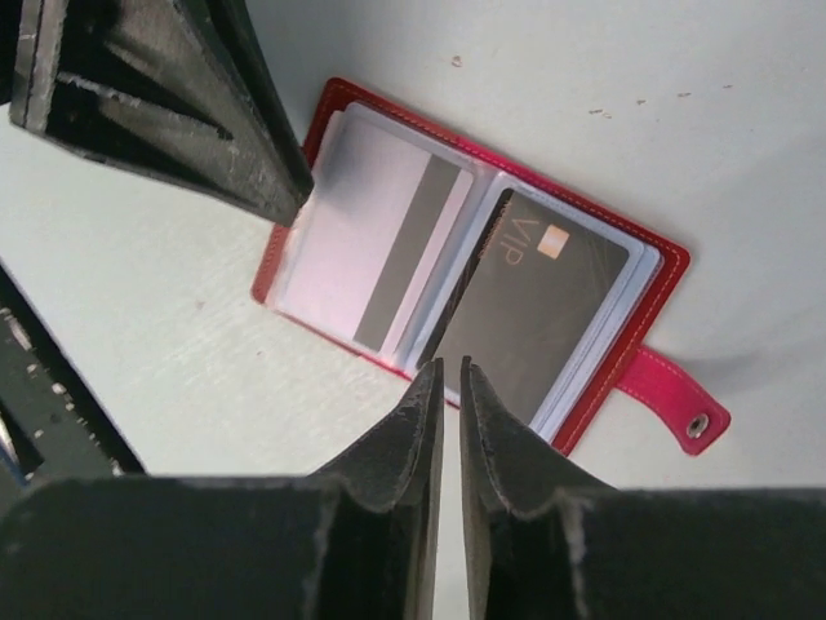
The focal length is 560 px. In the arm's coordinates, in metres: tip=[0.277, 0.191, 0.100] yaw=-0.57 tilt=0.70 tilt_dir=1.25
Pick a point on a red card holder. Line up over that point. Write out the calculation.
Red card holder: pixel (635, 373)
Spot straight below the gripper: (489, 311)
Offset right in the picture ≈ 0.059 m
Offset up in the picture ≈ -0.025 m
Picture right, in the arm's axes = (cos(yaw), sin(yaw)) = (cos(-0.57), sin(-0.57)) = (0.842, -0.540)
Picture up, in the arm's axes = (-sin(yaw), cos(yaw)) = (0.540, 0.842)
Move = offset right × picture right + offset up × picture up = 0.059 × (0.842, -0.540) + (-0.025) × (0.540, 0.842) = (0.036, -0.053) m
New position = tip + move = (0.277, 0.191) + (0.036, -0.053) = (0.313, 0.138) m
Length of the move = √(0.036² + (-0.053)²) = 0.064 m
Lined up to begin with (within 0.02 m)? 0.064 ≥ 0.02, so no
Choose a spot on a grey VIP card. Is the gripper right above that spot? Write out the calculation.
Grey VIP card: pixel (545, 265)
Spot straight below the gripper: (489, 311)
Offset right in the picture ≈ 0.021 m
Offset up in the picture ≈ 0.019 m
Picture right, in the arm's axes = (cos(yaw), sin(yaw)) = (cos(-0.57), sin(-0.57)) = (0.842, -0.540)
Picture up, in the arm's axes = (-sin(yaw), cos(yaw)) = (0.540, 0.842)
Move = offset right × picture right + offset up × picture up = 0.021 × (0.842, -0.540) + 0.019 × (0.540, 0.842) = (0.028, 0.005) m
New position = tip + move = (0.277, 0.191) + (0.028, 0.005) = (0.305, 0.196) m
Length of the move = √(0.028² + 0.005²) = 0.028 m
Lined up (within 0.02 m)? 0.028 ≥ 0.02, so no
